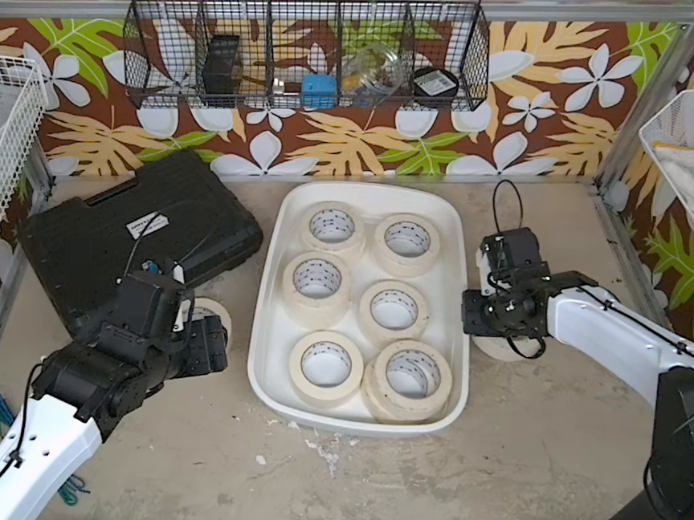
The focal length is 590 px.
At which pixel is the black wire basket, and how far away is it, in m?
(422, 44), 1.004 m
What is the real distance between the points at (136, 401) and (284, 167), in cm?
77.9
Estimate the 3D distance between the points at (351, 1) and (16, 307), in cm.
77.6
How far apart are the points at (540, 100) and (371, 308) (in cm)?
52.8
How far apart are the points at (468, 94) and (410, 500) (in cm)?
64.7
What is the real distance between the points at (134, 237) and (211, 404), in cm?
32.9
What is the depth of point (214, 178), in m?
1.143
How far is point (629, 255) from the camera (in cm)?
118.0
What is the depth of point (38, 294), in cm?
102.6
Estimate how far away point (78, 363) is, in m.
0.539
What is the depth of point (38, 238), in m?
1.046
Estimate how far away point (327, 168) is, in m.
1.264
